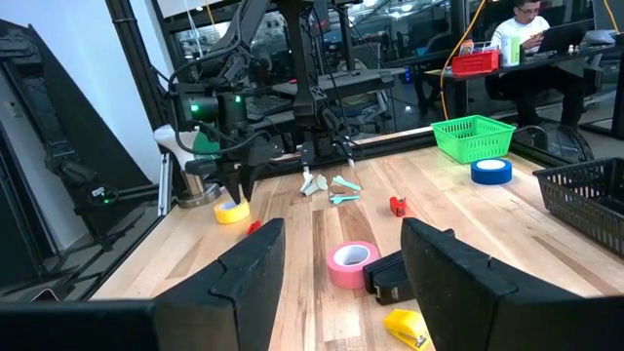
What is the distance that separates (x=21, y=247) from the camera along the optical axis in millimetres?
1957

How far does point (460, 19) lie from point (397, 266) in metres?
3.674

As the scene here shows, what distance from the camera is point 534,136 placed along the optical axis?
0.620 meters

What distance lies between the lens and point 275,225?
0.097m

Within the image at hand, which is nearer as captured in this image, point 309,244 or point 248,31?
point 309,244

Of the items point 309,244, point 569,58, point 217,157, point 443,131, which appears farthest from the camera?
point 569,58

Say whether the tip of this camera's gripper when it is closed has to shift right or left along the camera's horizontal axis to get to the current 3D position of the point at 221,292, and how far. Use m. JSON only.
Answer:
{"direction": "left", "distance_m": 0.029}

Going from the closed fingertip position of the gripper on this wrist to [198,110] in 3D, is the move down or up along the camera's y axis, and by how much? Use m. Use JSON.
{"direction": "up", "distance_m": 0.126}

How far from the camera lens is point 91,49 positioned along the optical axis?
89.13 inches

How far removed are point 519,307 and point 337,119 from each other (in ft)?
2.280

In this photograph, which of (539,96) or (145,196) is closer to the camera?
(145,196)

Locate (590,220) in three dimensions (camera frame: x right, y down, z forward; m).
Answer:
(0.297, 0.047, 0.343)

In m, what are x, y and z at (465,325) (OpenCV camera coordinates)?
(0.032, 0.032, 0.069)

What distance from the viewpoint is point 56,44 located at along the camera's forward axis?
2.139m

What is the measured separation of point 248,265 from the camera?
2.79 inches

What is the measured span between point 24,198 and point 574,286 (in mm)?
2857

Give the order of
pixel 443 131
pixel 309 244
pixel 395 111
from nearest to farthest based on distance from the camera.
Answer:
pixel 309 244, pixel 443 131, pixel 395 111

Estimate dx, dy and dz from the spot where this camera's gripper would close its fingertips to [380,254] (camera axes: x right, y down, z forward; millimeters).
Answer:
(67, 79, 291)

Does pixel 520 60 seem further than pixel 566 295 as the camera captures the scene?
Yes

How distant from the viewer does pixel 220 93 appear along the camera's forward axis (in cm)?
52.8

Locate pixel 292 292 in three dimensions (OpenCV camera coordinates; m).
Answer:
(-0.032, 0.134, 0.368)

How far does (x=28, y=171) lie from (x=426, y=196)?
106.89 inches

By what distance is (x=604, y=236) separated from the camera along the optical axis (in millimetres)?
329

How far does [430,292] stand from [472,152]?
603 millimetres

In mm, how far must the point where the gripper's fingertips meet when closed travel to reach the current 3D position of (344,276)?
255

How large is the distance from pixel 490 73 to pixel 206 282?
8.326 ft

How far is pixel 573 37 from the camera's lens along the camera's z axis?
236.1 centimetres
